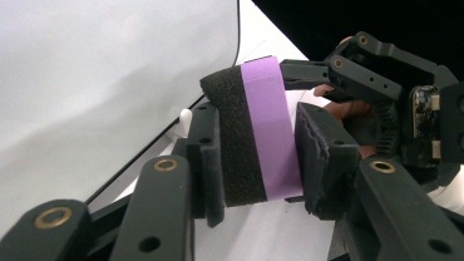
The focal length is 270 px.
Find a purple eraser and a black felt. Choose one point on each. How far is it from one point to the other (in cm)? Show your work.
Purple eraser: at (260, 72), depth ≈ 11.7 cm
Black felt: at (223, 87), depth ≈ 12.0 cm
Offset across the image ≈ 1.7 cm
Depth offset = 12.0 − 11.7 = 0.3 cm
Distance = √(offset across the image² + depth offset²) = √(1.7² + 0.3²) = 1.7 cm
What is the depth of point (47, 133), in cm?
11.8
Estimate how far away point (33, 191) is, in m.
0.118
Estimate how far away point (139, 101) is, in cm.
16.4
